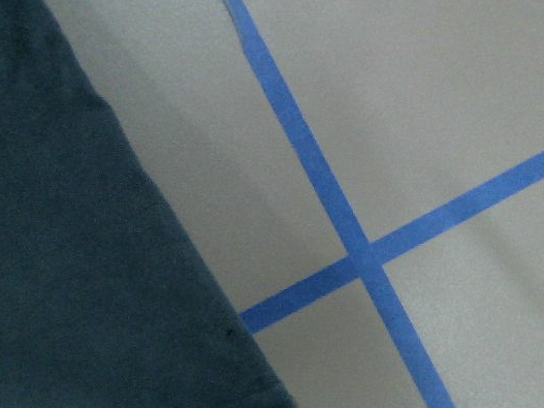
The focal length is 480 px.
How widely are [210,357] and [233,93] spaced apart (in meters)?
0.107

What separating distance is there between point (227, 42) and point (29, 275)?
125 mm

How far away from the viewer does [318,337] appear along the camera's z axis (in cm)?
19.5

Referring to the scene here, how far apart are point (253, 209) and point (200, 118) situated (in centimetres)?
4.4

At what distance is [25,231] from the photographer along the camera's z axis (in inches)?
7.42

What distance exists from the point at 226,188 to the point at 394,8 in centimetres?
10.6

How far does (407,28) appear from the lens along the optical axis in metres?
0.206

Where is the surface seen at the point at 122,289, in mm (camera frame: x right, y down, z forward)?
(-59, 34, 186)

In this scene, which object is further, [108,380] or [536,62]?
[536,62]

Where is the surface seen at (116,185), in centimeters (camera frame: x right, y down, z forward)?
(-6.3, -0.7, 19.0)

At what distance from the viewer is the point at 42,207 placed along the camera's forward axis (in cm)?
18.9

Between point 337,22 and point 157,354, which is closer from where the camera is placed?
point 157,354

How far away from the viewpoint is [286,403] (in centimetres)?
17.1

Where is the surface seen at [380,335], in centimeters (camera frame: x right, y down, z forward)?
(4.4, 5.3, 19.6)

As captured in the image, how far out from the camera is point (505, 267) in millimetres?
200

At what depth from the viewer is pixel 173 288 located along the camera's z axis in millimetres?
186

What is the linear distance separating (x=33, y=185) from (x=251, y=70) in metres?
0.101

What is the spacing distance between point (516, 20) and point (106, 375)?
0.225 m

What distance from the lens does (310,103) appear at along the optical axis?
20.2cm

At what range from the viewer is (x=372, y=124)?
202mm

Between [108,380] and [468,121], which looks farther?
[468,121]
